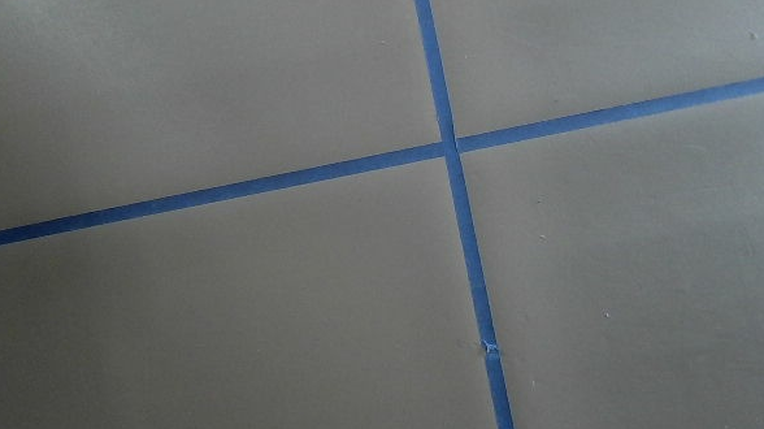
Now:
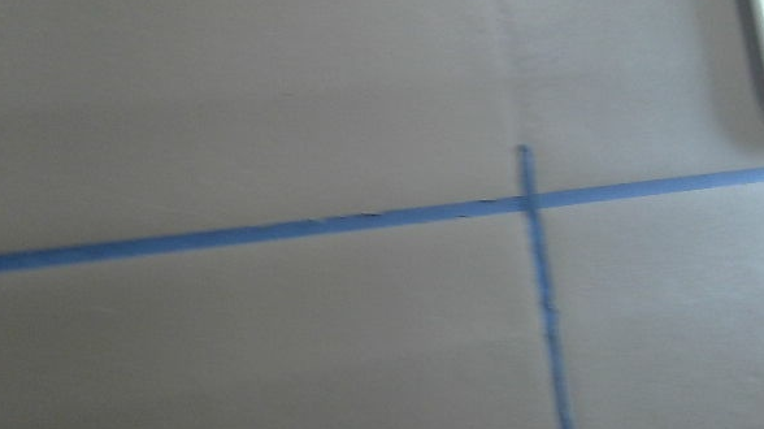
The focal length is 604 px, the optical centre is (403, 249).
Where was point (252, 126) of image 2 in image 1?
out of view
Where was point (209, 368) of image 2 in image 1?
[737, 198]
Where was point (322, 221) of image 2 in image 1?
out of view
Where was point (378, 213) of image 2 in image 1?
out of view
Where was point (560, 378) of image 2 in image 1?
out of view
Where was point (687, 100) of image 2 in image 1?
out of view
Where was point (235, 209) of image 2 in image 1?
[748, 62]
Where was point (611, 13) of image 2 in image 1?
out of view
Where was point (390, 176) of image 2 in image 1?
out of view
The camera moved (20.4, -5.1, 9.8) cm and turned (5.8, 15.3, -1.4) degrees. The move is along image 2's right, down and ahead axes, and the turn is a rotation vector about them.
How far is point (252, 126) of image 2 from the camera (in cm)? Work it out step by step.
In image 1: out of view, so can't triangulate
Estimated depth: about 34.6 cm
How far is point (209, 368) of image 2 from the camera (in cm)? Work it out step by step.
In image 1: (737, 198)
Lens distortion: small
Corrected for the turn = (737, 198) rotated by (-5.8, -15.3, 1.4) degrees = (549, 267)
Shift in x = 549 - 209 = 340 px
Pixels from centre = 549 - 403 = 146 px
Depth = (focal length * move right - pixels from centre * move ahead) / shift = (604 * 20.4 - 146 * 9.8) / 340 = (12321.6 - 1430.8) / 340 = 10890.8 / 340 = 32.0 cm
